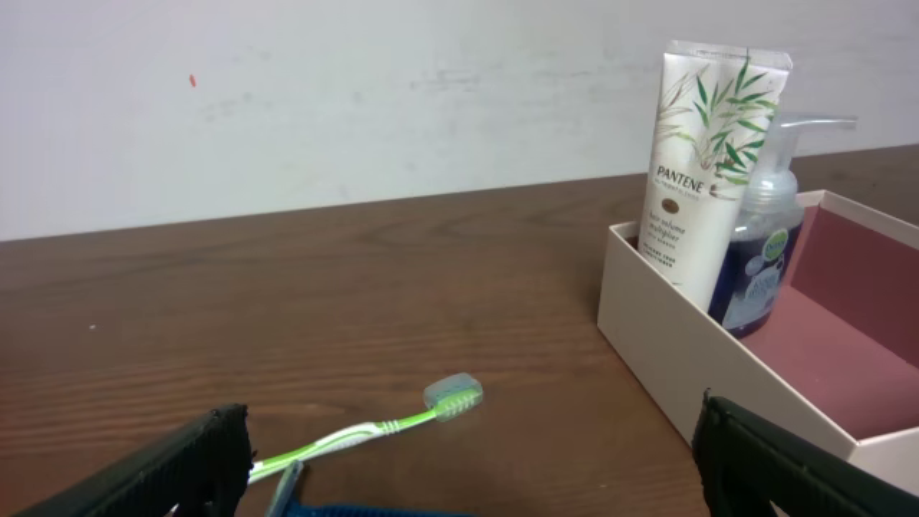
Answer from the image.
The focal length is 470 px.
how far is the box located at (822,371) from the Pantene tube located at (722,81) in real life
Tell me briefly.
About 22.8 cm, straight-line.
gripper aperture needed for the Pantene tube? Tell me briefly.
Close to 5.4 cm.
Estimate the physical length of the Pantene tube from the picture. Tell me briefly.
Around 12.9 cm long.
Give me the direct distance from the toothbrush located at (454,394) to the bottle located at (767,229). Tell me briefly.
About 23.3 cm.
Find the depth of the bottle. Tell me briefly.
It's about 30.1 cm away.
